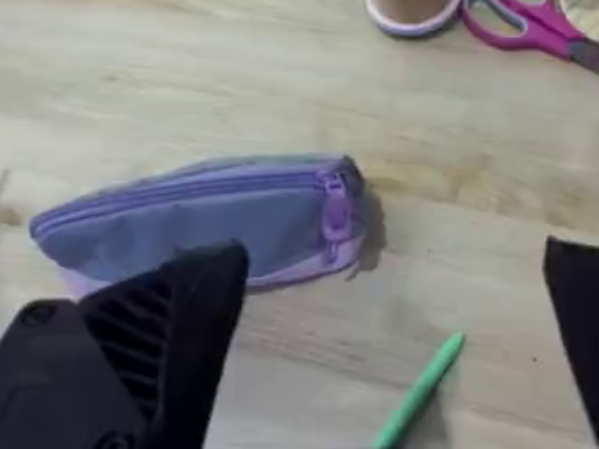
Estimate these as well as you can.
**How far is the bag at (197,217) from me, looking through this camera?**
Approximately 40.8 cm

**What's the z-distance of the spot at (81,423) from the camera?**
Approximately 12.0 cm

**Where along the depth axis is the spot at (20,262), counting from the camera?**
Approximately 53.2 cm

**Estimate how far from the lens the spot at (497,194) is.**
Approximately 45.0 cm

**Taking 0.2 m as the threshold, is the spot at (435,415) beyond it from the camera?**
Yes

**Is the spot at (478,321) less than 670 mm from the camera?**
Yes

